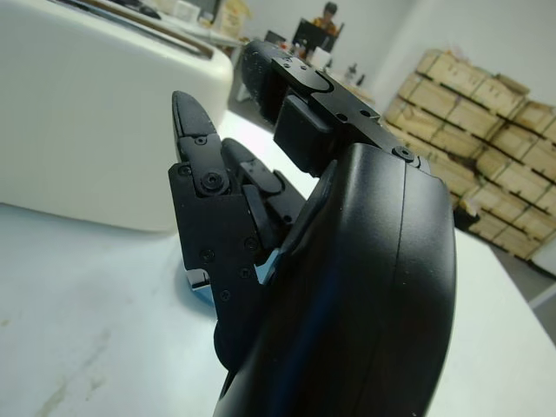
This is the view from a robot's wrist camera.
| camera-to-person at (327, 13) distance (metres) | 3.5 |
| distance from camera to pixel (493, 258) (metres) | 0.6 |
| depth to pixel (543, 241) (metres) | 2.8 |
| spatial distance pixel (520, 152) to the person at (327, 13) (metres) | 2.8 |
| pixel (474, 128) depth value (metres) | 2.9 |
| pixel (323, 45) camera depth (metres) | 3.4 |
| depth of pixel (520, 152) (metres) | 2.5 |
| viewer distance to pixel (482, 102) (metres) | 2.7 |
